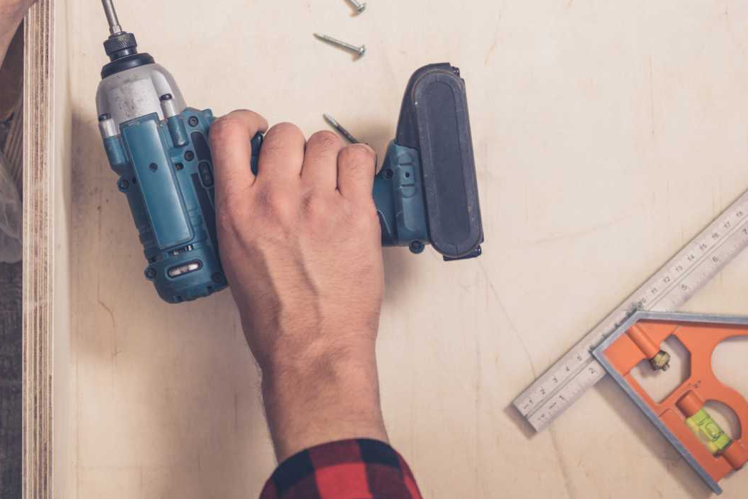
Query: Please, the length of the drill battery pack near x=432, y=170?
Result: about 10.4 cm
